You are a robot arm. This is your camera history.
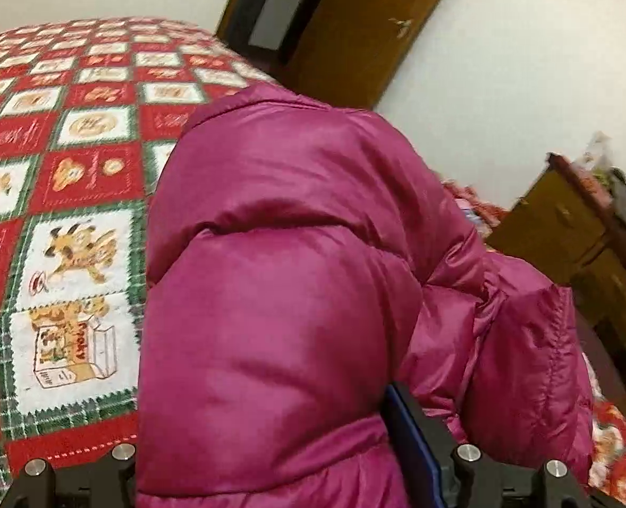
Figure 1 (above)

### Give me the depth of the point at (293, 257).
0.082 m

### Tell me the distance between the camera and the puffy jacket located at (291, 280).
0.079 m

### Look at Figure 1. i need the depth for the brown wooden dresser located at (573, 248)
0.940 m

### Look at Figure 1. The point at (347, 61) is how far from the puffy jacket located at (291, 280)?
2.783 m

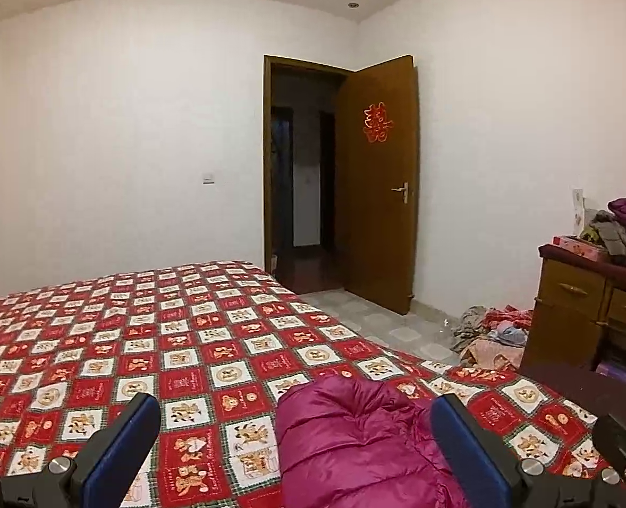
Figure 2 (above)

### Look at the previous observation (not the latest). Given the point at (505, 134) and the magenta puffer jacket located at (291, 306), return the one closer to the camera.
the magenta puffer jacket located at (291, 306)

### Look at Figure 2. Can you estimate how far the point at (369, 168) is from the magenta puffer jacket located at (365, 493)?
2.790 m

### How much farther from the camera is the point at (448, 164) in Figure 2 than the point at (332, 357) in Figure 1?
2.152 m

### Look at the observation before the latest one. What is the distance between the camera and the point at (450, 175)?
1.927 m

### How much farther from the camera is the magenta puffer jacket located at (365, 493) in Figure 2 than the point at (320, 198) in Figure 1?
0.171 m

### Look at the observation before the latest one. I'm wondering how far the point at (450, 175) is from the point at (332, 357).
2.111 m

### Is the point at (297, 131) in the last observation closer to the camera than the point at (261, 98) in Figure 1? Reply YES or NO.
NO

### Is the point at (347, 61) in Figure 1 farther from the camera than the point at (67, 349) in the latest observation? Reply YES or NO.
YES

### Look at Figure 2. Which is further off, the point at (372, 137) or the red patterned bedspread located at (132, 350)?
the point at (372, 137)

